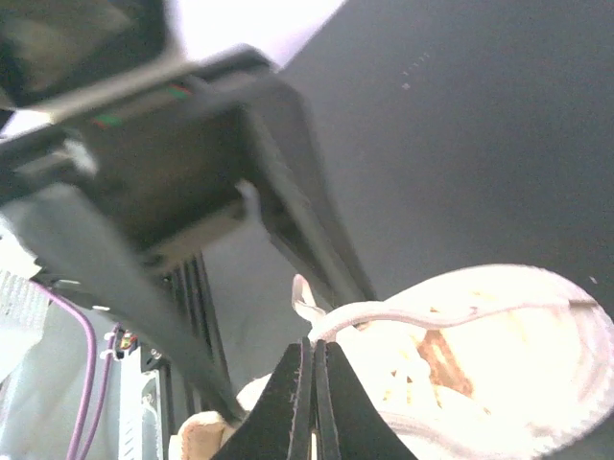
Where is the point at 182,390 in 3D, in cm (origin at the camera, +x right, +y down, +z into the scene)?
(-12.3, 16.2, 38.0)

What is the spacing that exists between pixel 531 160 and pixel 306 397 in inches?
10.22

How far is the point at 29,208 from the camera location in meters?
0.096

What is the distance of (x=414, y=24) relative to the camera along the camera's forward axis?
16.85 inches

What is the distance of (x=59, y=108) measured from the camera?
4.34 inches

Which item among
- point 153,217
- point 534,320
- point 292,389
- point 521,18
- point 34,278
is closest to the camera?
point 292,389

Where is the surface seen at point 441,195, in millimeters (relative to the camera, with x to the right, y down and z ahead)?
(109, -28, 294)

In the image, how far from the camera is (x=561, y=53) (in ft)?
0.932

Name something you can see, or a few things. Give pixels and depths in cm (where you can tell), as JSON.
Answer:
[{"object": "shoe", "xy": [508, 364], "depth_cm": 17.3}, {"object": "lace", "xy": [413, 314]}]

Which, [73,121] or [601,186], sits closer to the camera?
[73,121]

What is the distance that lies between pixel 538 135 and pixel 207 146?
0.807 ft

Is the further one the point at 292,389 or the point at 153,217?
the point at 153,217

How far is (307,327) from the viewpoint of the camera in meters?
0.317

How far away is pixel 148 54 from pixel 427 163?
0.858 ft

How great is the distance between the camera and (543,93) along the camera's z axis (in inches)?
10.95

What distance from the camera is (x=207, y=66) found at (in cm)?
12.9

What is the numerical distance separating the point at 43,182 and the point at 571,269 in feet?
0.834

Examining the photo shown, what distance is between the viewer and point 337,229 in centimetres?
11.6
